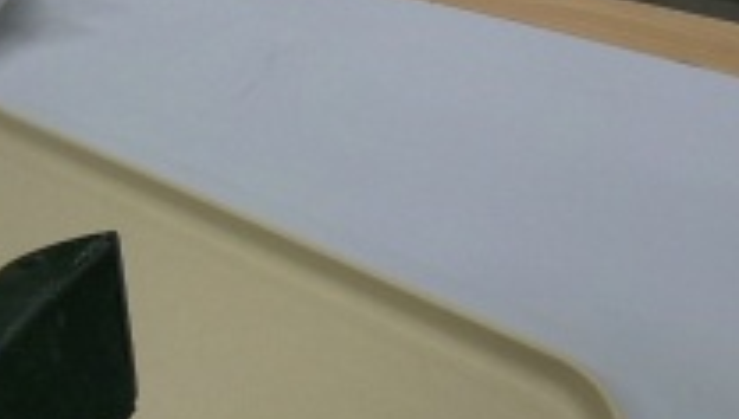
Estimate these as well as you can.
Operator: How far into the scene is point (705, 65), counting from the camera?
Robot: 40.5cm
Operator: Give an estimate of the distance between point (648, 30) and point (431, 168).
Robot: 18.6cm
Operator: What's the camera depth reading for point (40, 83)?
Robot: 42.1cm
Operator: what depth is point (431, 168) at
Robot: 34.0cm
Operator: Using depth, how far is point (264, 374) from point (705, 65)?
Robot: 29.1cm
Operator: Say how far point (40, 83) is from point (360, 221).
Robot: 21.2cm
